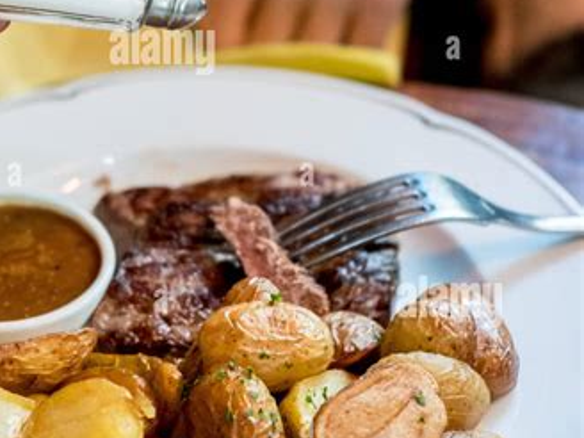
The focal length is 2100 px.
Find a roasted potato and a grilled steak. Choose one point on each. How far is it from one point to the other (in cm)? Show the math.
Roasted potato: pixel (237, 435), depth: about 62.1 cm
Grilled steak: pixel (203, 259), depth: about 73.1 cm
Difference across the image: about 4.4 cm
Depth difference = 73.1 - 62.1 = 11.0 cm
Total distance = sqrt(difference across the image^2 + depth difference^2) = sqrt(4.4^2 + 11.0^2) = 11.8 cm
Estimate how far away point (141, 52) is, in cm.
88.0
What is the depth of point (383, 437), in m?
0.616
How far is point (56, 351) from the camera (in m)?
0.653
